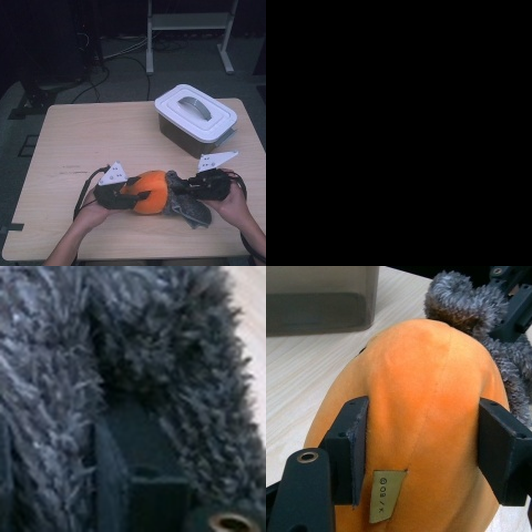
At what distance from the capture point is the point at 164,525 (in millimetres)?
74

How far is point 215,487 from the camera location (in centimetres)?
10.0

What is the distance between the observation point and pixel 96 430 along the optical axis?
0.278 feet

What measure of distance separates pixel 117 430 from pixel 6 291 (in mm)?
25

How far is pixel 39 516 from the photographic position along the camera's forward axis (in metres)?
0.079

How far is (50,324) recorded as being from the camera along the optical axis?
0.263 ft

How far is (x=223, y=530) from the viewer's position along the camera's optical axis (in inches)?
2.88

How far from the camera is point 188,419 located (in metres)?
0.097

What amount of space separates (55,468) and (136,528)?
0.047 feet

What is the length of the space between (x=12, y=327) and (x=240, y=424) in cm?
4.1

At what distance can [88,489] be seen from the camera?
82mm

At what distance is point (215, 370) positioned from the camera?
0.097 m

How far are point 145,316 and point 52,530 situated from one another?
32mm

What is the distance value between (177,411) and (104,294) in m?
0.023

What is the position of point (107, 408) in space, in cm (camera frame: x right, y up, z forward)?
(-0.4, -0.1, 8.7)

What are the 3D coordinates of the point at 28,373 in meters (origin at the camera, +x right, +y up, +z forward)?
(-0.014, 0.004, 0.080)

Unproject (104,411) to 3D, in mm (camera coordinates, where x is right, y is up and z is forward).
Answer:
(-4, -2, 86)
